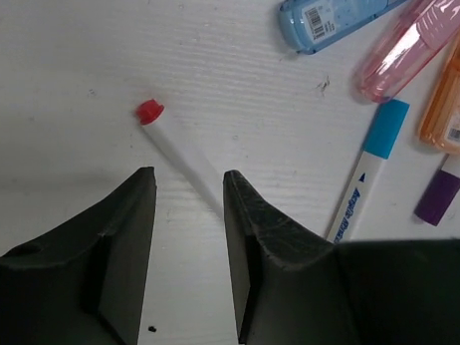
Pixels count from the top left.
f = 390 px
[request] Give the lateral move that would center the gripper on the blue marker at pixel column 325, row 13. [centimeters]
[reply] right 6.0 centimetres
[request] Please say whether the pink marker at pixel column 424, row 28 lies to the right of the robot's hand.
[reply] yes
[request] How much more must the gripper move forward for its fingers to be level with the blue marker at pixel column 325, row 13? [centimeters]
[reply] 6.7 centimetres
